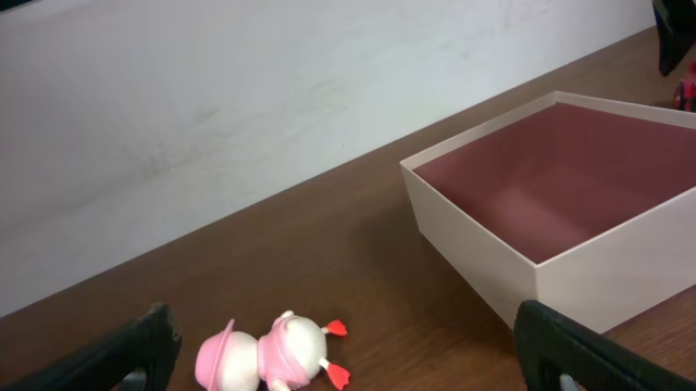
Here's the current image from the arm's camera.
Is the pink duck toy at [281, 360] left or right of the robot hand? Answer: left
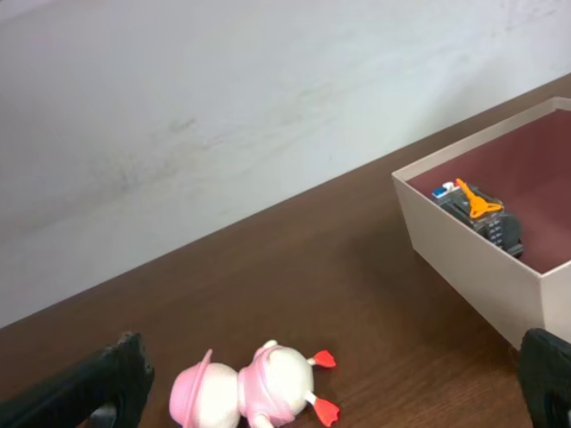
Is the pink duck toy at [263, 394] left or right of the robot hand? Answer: left
